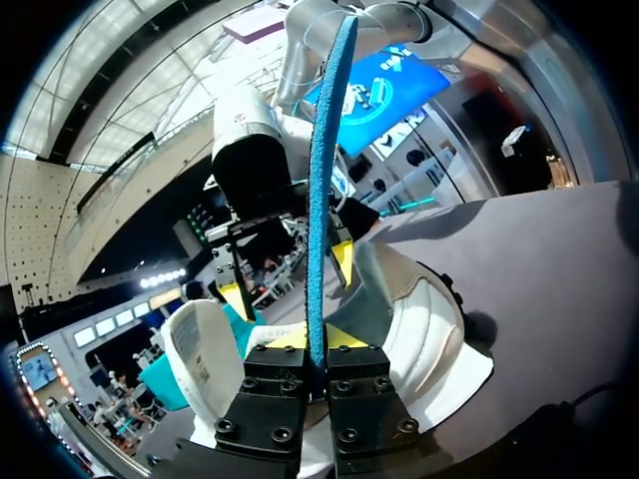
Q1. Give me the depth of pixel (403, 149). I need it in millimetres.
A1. 3538

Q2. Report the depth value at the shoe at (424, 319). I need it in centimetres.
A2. 9.7

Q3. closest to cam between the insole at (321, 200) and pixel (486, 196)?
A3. insole at (321, 200)

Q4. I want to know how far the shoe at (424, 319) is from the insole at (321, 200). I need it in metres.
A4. 0.082

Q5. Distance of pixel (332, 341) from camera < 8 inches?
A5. yes

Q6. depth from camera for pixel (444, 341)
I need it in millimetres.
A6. 91

